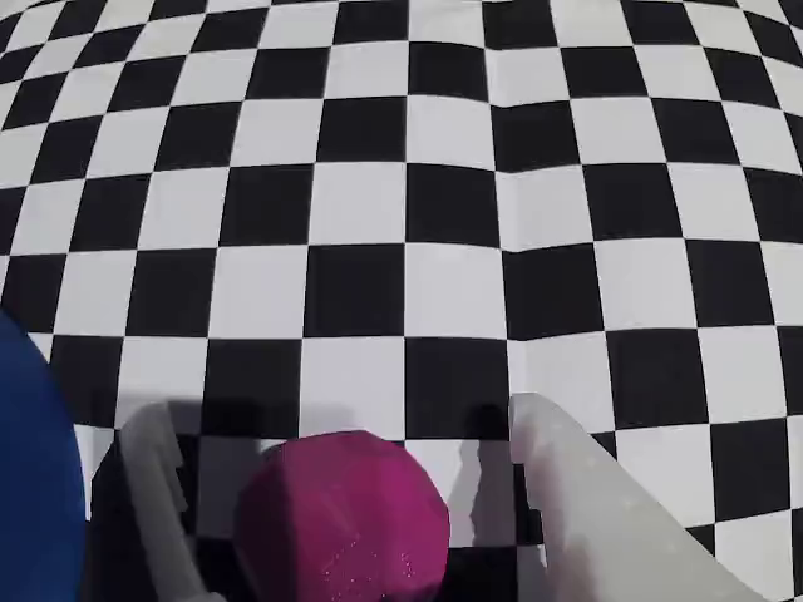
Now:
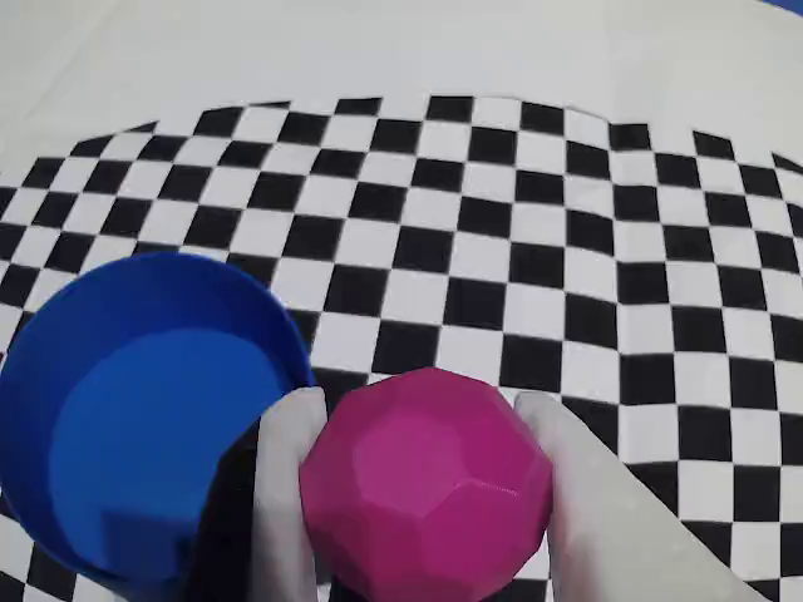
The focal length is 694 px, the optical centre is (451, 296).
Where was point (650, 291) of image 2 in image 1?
[548, 149]
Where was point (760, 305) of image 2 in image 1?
[728, 157]
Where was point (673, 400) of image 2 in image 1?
[598, 322]
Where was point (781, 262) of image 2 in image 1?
[750, 94]
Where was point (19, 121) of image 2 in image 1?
out of view
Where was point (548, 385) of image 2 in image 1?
[384, 321]
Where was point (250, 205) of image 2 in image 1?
[7, 127]
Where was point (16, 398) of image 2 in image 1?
out of view
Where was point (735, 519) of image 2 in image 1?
[718, 516]
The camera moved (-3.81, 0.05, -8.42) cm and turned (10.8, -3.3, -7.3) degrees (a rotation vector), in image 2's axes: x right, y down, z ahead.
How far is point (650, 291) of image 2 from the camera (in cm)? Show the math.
Same point in image 1: (548, 149)
Lens distortion: too large to triangulate
Depth ≈ 24.0 cm
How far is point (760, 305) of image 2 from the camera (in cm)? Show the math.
Same point in image 1: (728, 157)
Lens distortion: too large to triangulate
Depth ≈ 23.4 cm
